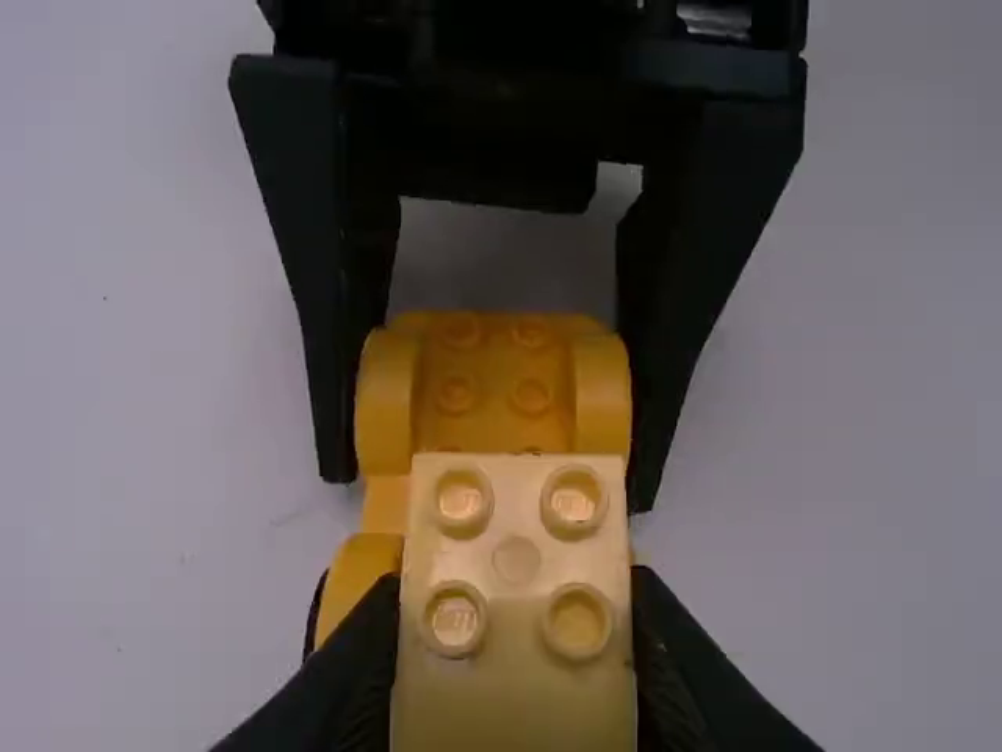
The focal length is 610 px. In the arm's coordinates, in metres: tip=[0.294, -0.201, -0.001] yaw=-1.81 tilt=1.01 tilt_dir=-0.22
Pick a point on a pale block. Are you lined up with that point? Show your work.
Pale block: at (515, 549)
Where the gripper would land if it went straight down: (517, 603)
Gap right in the picture ≈ 0.000 m
Gap up in the picture ≈ 0.005 m
Picture right, in the arm's axes = (cos(yaw), sin(yaw)) = (cos(-1.81), sin(-1.81)) = (-0.237, -0.972)
Picture up, in the arm's axes = (-sin(yaw), cos(yaw)) = (0.972, -0.237)
Move = gap right × picture right + gap up × picture up = 0.000 × (-0.237, -0.972) + 0.005 × (0.972, -0.237) = (0.005, -0.001) m
Target = tip + move = (0.294, -0.201) + (0.005, -0.001) = (0.299, -0.202) m
Distance to move = √(0.005² + (-0.001)²) = 0.005 m
Lined up (within 0.02 m)? 0.005 < 0.02, so yes
